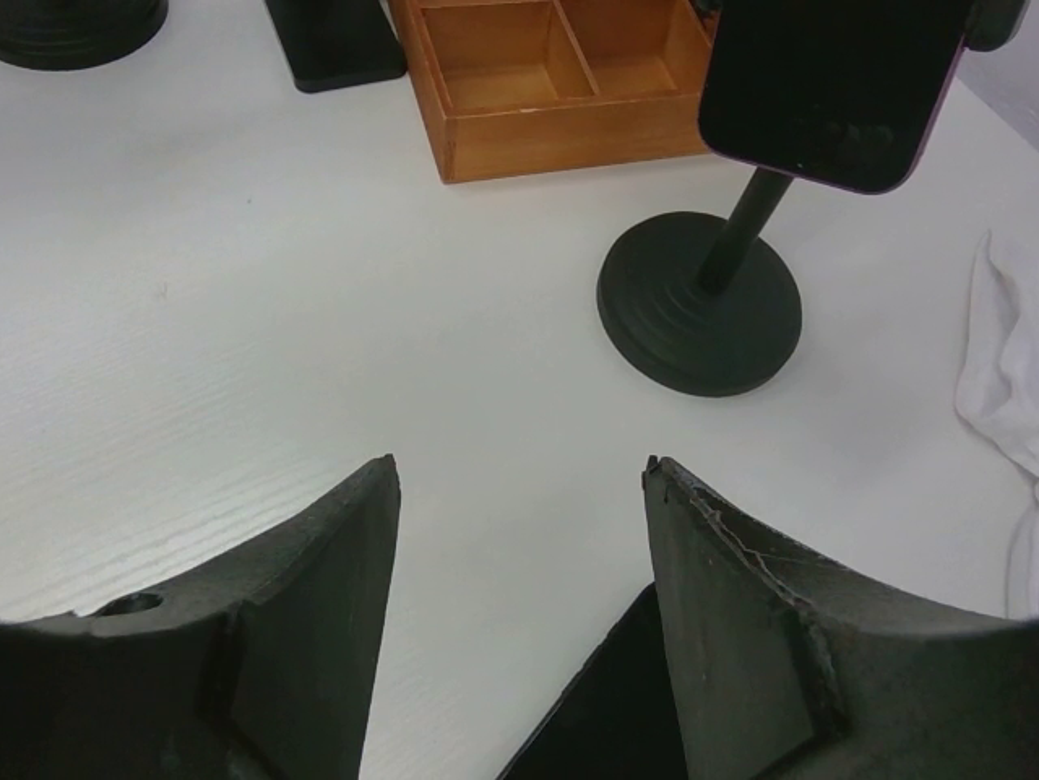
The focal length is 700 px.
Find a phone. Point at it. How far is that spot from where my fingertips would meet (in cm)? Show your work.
Where the fingertips would meet: at (521, 471), depth: about 15.0 cm
Phone: at (832, 69), depth: about 20.6 cm
Ahead = object depth - fingertip depth = 20.6 - 15.0 = 5.6 cm
Right of the fingertips: about 9.1 cm
Down from the fingertips: about -11.2 cm
Straight-line distance = sqrt(ahead^2 + right^2 + down^2) = sqrt(5.6^2 + 9.1^2 + (-11.2)^2) = 15.5 cm
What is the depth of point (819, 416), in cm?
36.5
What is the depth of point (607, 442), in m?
0.342
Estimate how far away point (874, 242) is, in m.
0.427
